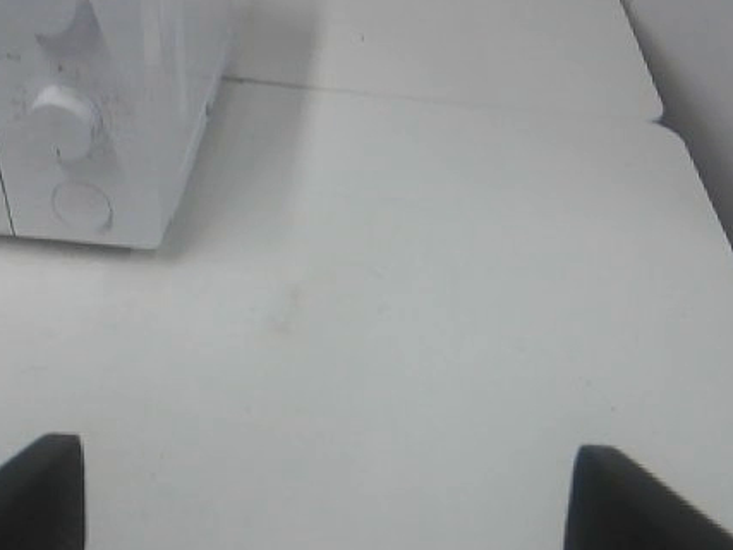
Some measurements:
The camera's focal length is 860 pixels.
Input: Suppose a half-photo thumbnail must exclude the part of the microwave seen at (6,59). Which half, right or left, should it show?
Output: right
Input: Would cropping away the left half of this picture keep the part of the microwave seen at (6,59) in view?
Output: no
